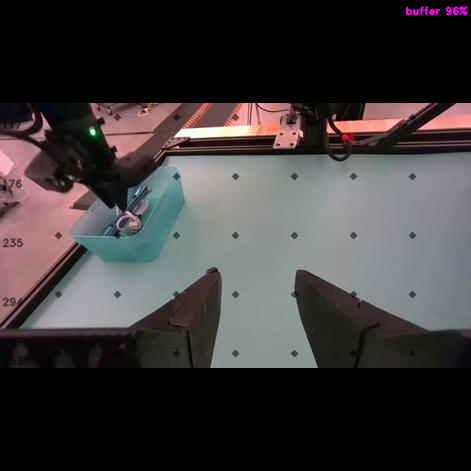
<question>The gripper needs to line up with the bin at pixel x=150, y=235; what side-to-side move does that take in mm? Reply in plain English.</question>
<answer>Probably 144 millimeters left.</answer>
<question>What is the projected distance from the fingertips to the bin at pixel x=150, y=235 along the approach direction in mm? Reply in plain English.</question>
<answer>Something like 244 millimeters.</answer>
